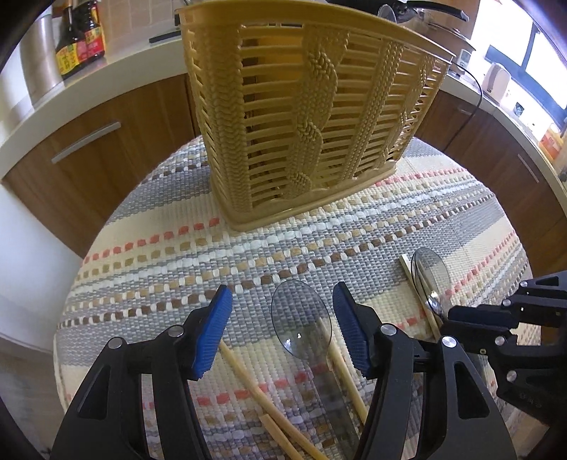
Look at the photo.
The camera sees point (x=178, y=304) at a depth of 13 cm.
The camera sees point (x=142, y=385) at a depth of 10 cm.
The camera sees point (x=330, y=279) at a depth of 15 cm.
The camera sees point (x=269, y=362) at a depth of 12 cm.
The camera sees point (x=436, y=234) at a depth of 17 cm.
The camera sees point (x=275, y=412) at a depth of 10 cm.
